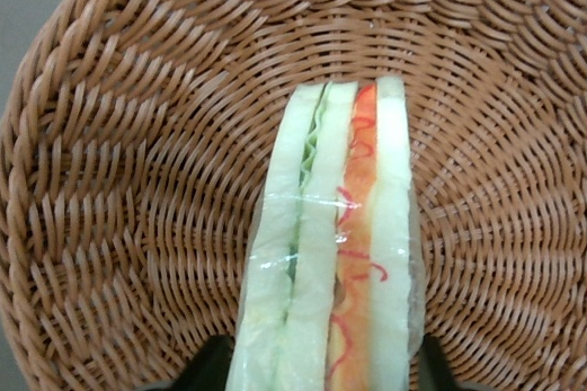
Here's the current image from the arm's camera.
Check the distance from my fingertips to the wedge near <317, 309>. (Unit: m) The wedge near <317, 309> lies roughly 0.047 metres from the fingertips.
